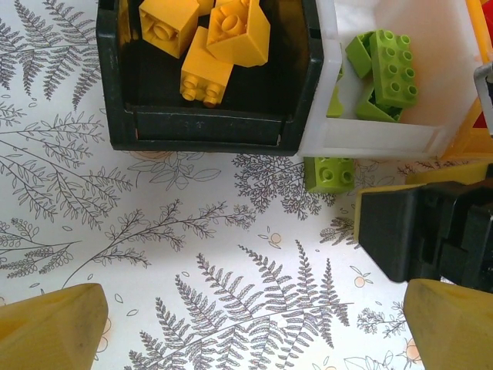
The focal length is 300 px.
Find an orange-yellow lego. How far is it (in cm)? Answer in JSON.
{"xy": [206, 75], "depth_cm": 20.0}
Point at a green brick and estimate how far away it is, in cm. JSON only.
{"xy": [396, 90], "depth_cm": 23.3}
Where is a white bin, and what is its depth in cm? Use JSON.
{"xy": [437, 25], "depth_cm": 22.8}
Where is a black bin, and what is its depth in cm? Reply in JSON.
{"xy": [260, 117], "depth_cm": 19.0}
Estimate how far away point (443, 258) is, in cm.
15.0
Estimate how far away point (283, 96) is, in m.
0.206
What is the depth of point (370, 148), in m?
0.218
